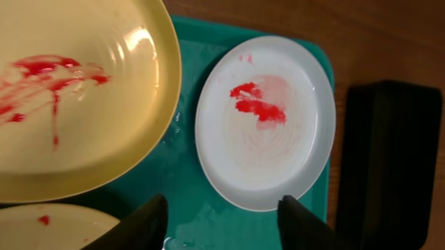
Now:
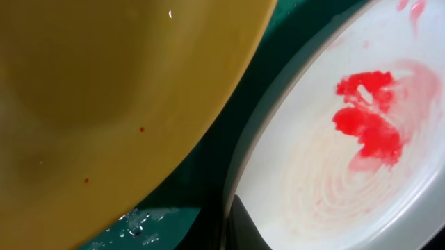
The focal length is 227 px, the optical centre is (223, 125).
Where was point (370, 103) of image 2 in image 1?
[250, 96]
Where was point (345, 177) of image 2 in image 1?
[258, 134]
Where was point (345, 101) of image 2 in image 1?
[237, 98]
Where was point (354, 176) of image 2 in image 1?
[264, 133]
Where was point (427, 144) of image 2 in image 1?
[302, 110]
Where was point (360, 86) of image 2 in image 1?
[240, 91]
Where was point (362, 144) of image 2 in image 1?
[258, 115]
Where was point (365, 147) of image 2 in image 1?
[260, 116]
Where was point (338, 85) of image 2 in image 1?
[229, 93]
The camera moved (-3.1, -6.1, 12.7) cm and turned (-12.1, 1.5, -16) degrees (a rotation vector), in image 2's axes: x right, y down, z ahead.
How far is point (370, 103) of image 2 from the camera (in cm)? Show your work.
Same point in image 1: (250, 96)
Lens distortion: small
With the camera's turn undone = (250, 96) rotated by (12.1, -1.5, 16) degrees = (259, 54)
Parallax in x = 259 - 370 = -111 px
Pixels from centre = 259 - 223 = 36 px
Depth = (focal length * move right - pixels from centre * move ahead) / parallax = (227 * (-3.1) - 36 * 12.7) / (-111) = (-703.7 - 457.2) / (-111) = -1160.9 / (-111) = 10.5 cm
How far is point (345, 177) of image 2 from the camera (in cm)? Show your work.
Same point in image 1: (258, 134)
Lens distortion: small
With the camera's turn undone = (258, 134) rotated by (12.1, -1.5, 16) degrees = (255, 95)
Parallax in x = 255 - 345 = -90 px
Pixels from centre = 255 - 223 = 32 px
Depth = (focal length * move right - pixels from centre * move ahead) / parallax = (227 * (-3.1) - 32 * 12.7) / (-90) = (-703.7 - 406.4) / (-90) = -1110.1 / (-90) = 12.3 cm
